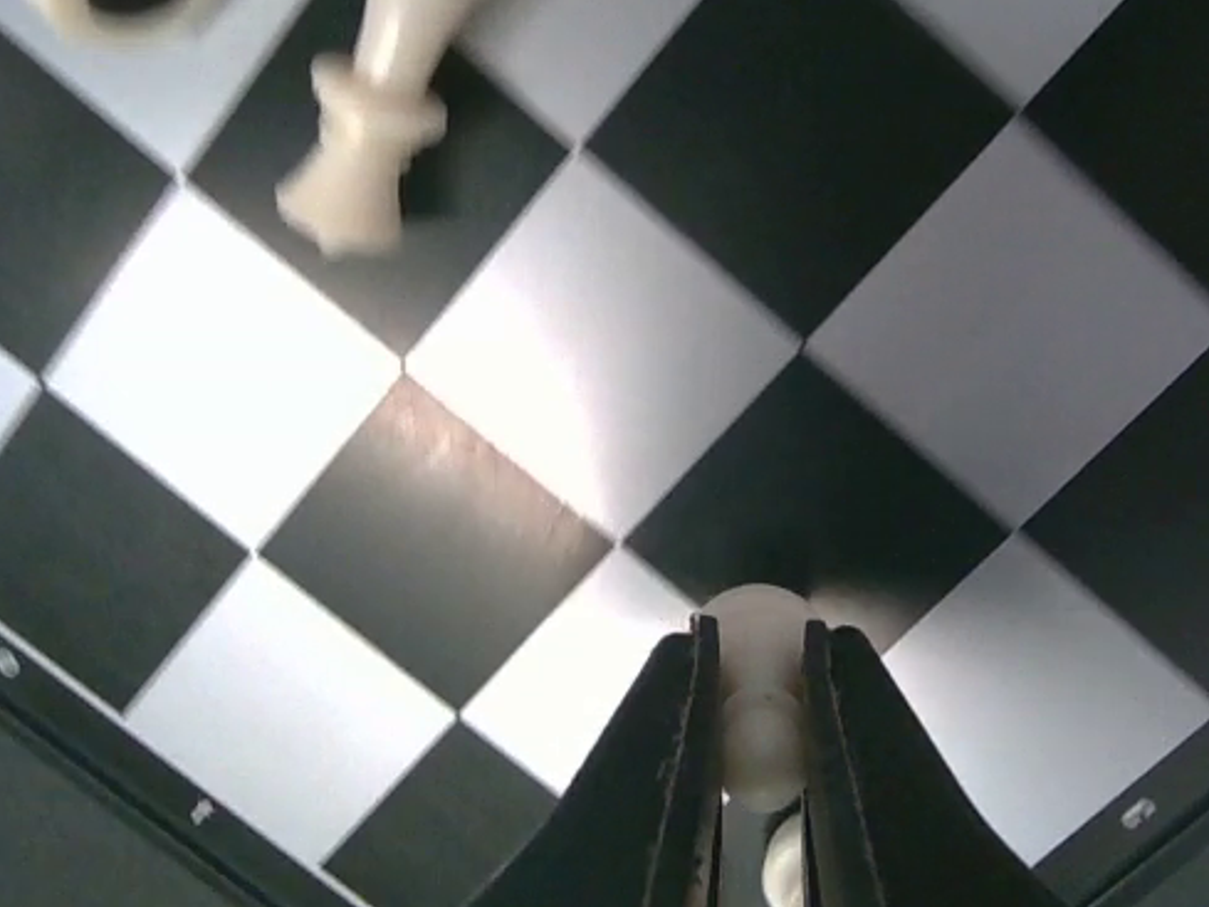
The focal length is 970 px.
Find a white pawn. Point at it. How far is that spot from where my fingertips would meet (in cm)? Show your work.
Where the fingertips would meet: pixel (759, 680), depth ≈ 9.6 cm
White pawn: pixel (760, 619), depth ≈ 10.1 cm
Forward = object depth - fingertip depth = 10.1 - 9.6 = 0.5 cm
Right of the fingertips ≈ 0.0 cm
Down from the fingertips ≈ -0.4 cm
Straight-line distance = √(forward² + right² + down²) = √(0.5² + 0.0² + (-0.4)²) = 0.6 cm
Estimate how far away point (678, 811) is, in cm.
6.1
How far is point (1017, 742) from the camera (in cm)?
11.3
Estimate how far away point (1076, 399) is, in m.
0.103
